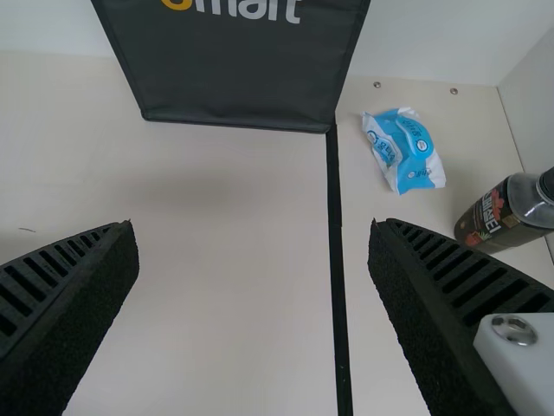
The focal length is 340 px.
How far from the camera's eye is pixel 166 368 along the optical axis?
383 millimetres

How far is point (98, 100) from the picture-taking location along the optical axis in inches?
21.03

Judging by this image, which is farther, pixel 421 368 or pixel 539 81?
pixel 539 81

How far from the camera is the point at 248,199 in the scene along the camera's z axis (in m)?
0.48

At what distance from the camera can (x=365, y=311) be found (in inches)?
16.78

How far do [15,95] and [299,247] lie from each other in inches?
19.78

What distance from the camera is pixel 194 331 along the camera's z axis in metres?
0.40

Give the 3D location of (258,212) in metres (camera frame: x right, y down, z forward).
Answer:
(-0.027, 0.007, 0.472)

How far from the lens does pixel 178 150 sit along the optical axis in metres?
0.51

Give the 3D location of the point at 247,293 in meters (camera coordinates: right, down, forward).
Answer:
(-0.038, 0.107, 0.425)

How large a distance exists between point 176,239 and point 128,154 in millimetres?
155

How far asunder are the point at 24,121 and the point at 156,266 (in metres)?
0.32

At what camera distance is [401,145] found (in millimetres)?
472

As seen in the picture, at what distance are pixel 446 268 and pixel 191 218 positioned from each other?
1.341 feet

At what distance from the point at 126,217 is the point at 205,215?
0.345 ft

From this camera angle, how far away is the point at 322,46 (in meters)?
0.40

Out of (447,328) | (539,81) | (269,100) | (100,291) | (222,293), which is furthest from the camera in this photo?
(539,81)

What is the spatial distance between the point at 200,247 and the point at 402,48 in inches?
17.67

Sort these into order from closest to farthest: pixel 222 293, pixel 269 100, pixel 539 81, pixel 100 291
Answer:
pixel 100 291, pixel 222 293, pixel 269 100, pixel 539 81

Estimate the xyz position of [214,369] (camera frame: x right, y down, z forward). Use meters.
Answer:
(-0.072, 0.185, 0.386)

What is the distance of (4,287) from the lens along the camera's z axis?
76 millimetres

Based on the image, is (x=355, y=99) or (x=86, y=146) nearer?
(x=86, y=146)

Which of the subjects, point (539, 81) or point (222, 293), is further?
point (539, 81)
